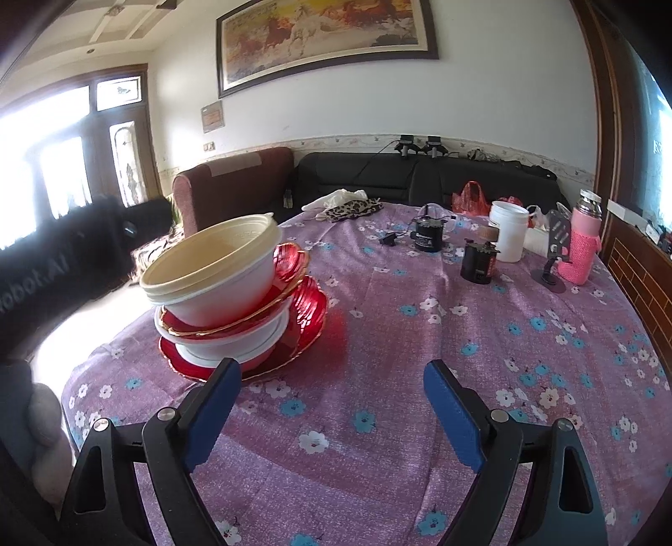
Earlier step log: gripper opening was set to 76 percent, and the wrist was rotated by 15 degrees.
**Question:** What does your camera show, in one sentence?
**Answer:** It shows my open gripper in front of a cloth-covered table holding stacked bowls and various small items, in a bright living room.

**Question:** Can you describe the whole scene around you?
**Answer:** I'm facing a table covered with a purple flowered cloth, with a stack of bowls and red dishes on the left and a pink bottle, a white container and some black items towards the back. Behind it are dark sofas against a pale wall with a large framed picture of horses. Bright light comes in from a doorway on the left and a window on the right, and my gripper's two fingers are in the foreground.

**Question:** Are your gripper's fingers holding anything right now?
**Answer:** No, nothing is between my gripper's fingers.

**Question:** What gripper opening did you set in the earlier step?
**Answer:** 76 percent

**Question:** Would the leopard-print cloth at pixel (353, 210) be farther from the viewpoint than the white jar at pixel (508, 235)?
**Answer:** Yep.

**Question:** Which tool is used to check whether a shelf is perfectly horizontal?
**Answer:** A spirit level

